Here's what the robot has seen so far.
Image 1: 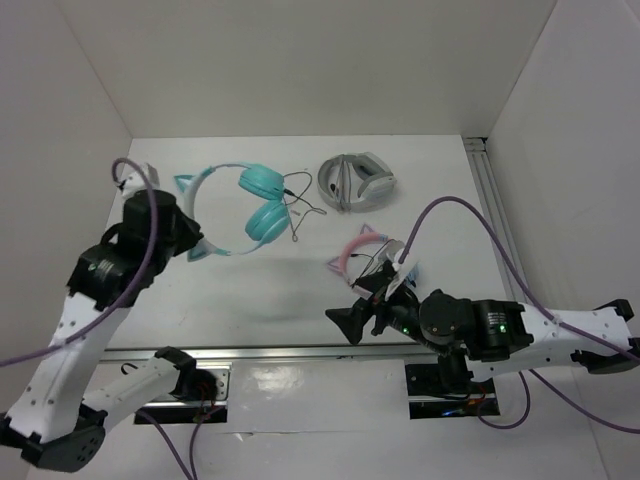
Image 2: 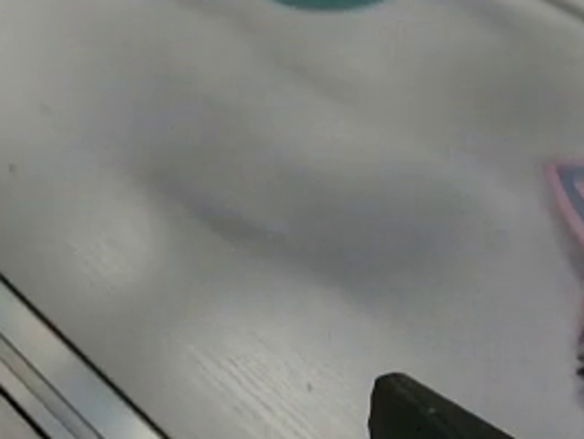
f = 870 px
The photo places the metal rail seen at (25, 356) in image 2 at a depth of 0.42 m.
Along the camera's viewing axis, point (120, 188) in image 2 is 0.45 m out.
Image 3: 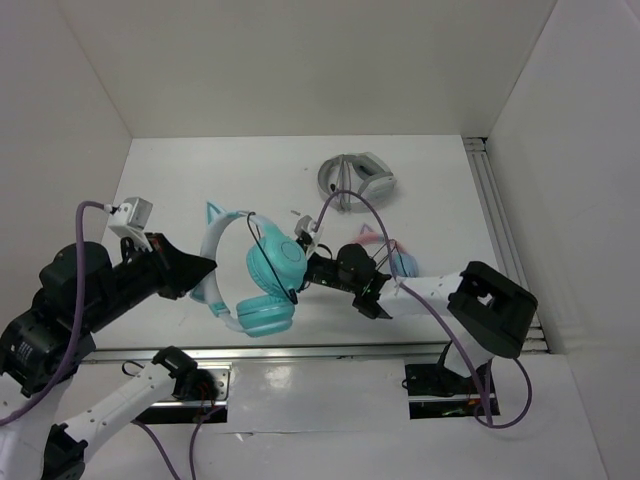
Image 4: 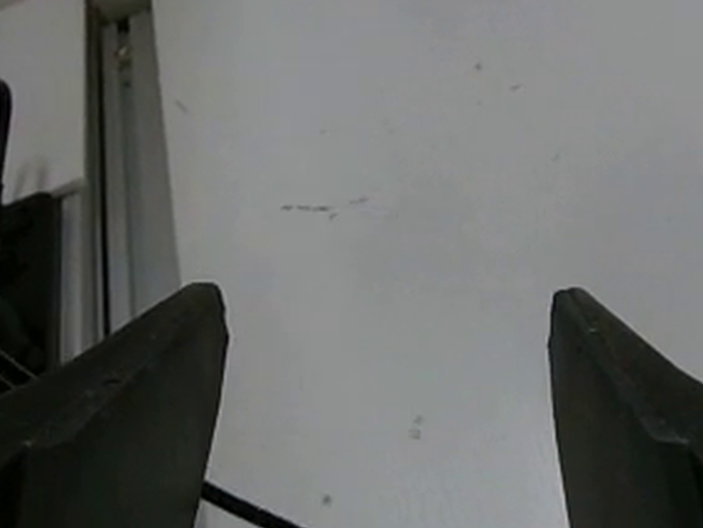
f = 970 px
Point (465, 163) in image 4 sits 0.42 m from the camera.
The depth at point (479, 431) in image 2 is 0.12 m.
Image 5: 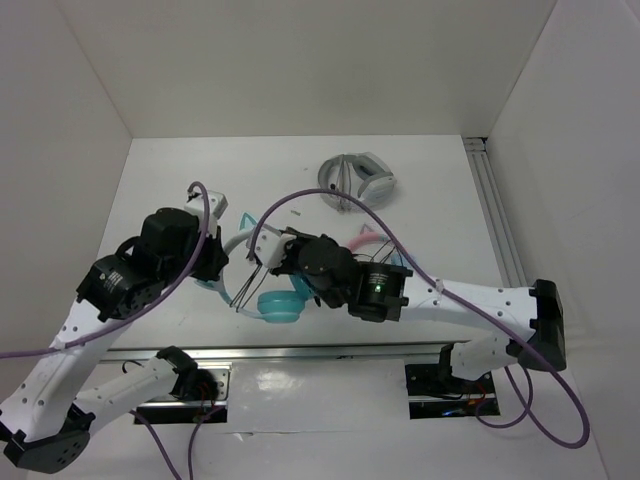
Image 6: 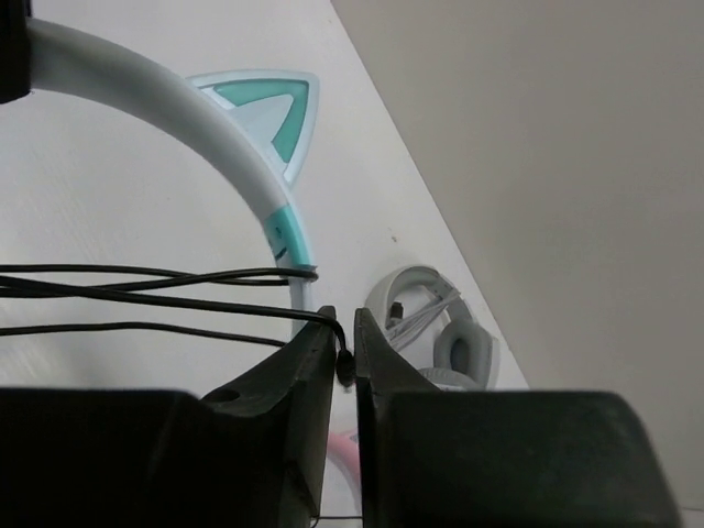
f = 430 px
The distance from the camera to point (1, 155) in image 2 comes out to 0.47 m.
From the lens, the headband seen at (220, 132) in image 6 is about 0.14 m away.
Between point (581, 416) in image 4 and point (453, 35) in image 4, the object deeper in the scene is point (453, 35) in image 4.
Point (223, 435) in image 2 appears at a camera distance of 0.39 m.
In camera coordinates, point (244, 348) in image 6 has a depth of 0.44 m.
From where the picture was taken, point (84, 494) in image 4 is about 0.09 m away.
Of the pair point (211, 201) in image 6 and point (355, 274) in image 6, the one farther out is point (355, 274) in image 6.
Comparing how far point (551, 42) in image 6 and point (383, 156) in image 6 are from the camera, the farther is point (383, 156) in image 6.
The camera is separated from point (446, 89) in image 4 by 0.45 m.
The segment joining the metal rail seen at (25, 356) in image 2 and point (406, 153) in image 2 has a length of 0.22 m.
